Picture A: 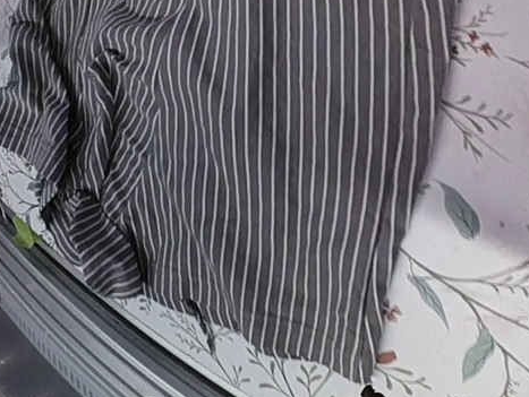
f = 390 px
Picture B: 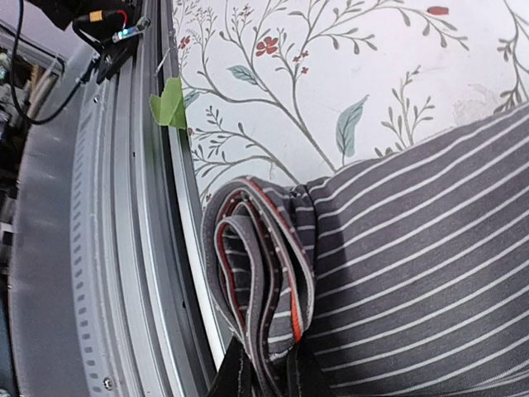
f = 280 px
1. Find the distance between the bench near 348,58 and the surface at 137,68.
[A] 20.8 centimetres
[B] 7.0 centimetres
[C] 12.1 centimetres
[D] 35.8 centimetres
A
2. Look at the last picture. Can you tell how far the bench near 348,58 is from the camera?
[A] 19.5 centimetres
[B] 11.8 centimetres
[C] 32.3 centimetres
B
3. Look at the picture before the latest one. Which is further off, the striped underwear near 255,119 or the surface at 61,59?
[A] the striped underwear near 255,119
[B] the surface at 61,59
B
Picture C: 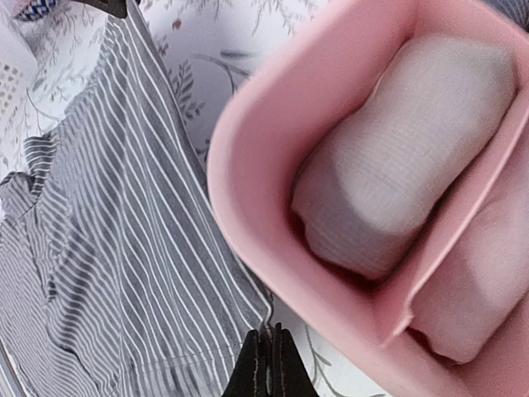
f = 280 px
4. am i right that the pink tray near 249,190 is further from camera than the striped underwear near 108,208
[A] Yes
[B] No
B
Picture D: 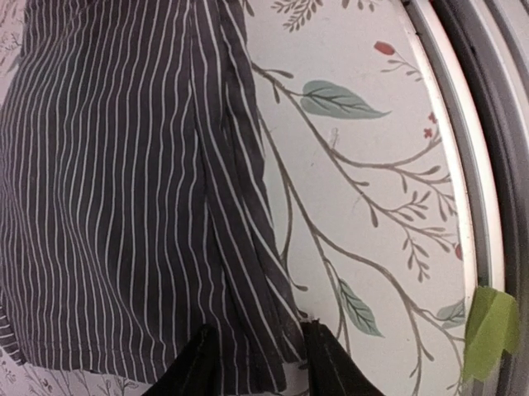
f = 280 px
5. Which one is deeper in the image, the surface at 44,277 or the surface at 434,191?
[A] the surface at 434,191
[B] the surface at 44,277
B
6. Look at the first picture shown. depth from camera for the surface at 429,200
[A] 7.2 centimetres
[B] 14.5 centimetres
B
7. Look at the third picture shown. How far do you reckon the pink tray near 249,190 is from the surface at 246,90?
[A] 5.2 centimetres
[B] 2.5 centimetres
B
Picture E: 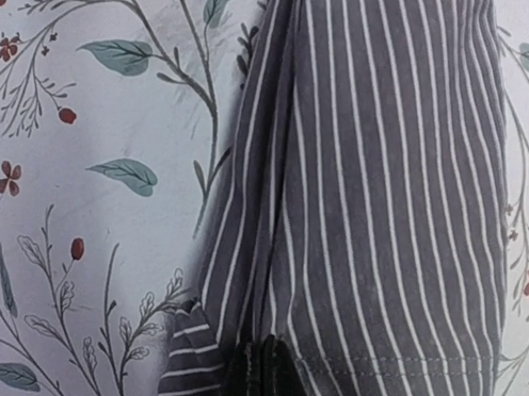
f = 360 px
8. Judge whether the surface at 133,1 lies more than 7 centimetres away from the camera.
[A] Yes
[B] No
A
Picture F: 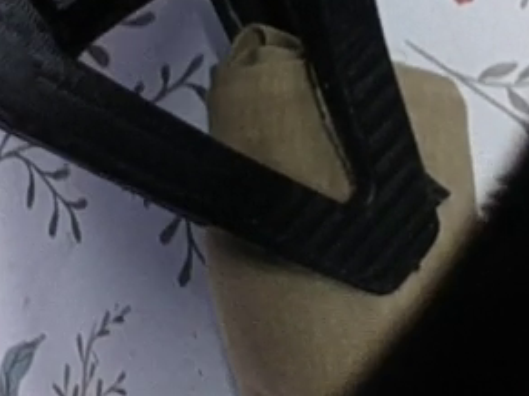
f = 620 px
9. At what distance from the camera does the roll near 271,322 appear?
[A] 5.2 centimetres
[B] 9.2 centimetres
B
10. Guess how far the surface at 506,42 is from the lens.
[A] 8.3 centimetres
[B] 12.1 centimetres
B
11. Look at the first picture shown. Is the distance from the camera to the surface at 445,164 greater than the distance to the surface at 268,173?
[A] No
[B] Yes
A
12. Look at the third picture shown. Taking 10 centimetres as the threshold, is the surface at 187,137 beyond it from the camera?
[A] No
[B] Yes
B
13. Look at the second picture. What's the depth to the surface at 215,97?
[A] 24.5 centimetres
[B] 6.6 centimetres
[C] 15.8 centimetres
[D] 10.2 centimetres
C
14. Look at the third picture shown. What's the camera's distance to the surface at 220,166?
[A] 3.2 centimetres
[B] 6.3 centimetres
B
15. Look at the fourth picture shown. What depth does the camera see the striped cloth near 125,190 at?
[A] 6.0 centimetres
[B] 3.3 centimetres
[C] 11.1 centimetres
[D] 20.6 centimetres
C
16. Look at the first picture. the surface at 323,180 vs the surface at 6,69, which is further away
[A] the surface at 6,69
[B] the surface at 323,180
A
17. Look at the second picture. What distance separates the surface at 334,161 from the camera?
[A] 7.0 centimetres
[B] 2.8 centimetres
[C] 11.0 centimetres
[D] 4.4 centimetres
C
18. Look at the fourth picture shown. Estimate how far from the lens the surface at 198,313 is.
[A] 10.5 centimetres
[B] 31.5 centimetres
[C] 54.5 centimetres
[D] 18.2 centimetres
A
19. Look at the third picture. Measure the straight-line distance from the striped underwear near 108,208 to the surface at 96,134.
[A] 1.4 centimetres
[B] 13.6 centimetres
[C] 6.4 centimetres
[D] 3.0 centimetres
C
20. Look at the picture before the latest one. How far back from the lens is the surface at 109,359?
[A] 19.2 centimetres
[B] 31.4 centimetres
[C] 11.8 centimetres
C
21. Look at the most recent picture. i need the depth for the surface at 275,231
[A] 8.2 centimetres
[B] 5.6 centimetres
A
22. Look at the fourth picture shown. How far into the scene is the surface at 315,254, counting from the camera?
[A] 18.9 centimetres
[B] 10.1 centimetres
B
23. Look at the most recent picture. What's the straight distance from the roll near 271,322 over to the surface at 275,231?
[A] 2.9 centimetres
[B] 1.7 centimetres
B
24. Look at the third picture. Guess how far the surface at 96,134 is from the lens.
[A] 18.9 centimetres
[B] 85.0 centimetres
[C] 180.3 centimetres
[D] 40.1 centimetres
A
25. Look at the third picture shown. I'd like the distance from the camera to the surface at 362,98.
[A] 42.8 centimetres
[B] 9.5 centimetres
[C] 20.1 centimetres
B
